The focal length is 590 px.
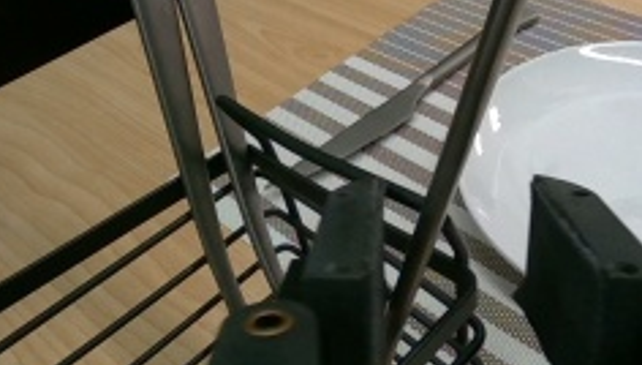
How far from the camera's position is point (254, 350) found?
65mm

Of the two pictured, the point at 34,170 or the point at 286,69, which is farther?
the point at 286,69

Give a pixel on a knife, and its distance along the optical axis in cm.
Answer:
(403, 104), 34.7 cm

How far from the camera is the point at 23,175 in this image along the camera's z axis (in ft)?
1.217

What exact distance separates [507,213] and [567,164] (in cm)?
5.2

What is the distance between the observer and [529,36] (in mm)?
387

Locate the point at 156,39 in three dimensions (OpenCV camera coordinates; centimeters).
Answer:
(-3.7, -3.3, 14.2)

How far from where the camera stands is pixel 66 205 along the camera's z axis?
34.4 cm

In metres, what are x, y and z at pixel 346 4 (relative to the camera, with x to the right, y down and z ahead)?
(0.021, -0.136, 0.456)

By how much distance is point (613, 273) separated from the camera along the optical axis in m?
0.067

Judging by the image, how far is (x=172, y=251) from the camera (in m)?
0.305

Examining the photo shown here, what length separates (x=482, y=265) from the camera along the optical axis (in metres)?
0.261

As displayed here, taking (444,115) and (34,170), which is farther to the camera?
(34,170)

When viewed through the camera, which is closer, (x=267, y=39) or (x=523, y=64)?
(x=523, y=64)

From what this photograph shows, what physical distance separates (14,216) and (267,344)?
322 millimetres

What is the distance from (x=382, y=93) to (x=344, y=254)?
0.982 ft

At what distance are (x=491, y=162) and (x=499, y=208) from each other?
1.26 inches

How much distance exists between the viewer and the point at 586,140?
300 mm
